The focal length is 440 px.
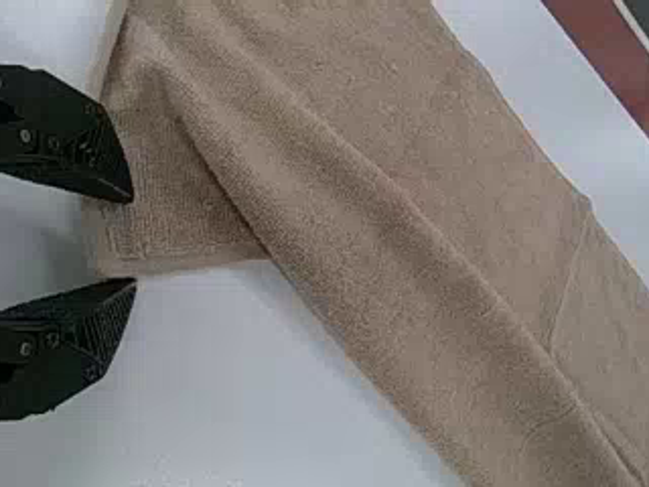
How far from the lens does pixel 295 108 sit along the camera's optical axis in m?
0.247

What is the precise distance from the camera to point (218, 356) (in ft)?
0.695

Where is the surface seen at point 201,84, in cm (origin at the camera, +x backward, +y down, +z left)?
(-22.2, -8.3, 6.4)

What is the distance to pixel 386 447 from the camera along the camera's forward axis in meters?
0.264

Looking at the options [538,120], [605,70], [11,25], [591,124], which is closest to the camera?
[11,25]

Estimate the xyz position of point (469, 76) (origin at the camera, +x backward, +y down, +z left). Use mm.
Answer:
(-357, -133, -114)

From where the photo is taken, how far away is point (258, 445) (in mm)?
218

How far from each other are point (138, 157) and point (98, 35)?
6.1 centimetres

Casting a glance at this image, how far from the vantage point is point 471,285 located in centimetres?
28.6

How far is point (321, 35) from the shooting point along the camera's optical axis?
0.913 ft

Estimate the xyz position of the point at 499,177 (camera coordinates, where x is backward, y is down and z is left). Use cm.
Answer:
(-36.2, -5.2, -13.8)

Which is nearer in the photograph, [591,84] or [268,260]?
[268,260]

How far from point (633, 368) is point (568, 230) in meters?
0.152

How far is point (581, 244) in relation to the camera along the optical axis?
414 millimetres

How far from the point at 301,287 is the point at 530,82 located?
0.312 metres

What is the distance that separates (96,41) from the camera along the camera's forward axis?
0.197 meters

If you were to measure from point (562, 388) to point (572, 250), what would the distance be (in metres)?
0.143

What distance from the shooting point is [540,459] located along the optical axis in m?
0.316

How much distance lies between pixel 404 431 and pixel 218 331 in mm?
138

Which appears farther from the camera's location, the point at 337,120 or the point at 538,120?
the point at 538,120

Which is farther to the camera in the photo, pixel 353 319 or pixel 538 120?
pixel 538 120

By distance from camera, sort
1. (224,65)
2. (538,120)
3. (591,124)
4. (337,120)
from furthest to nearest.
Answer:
(591,124)
(538,120)
(337,120)
(224,65)

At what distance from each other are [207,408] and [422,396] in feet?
0.448
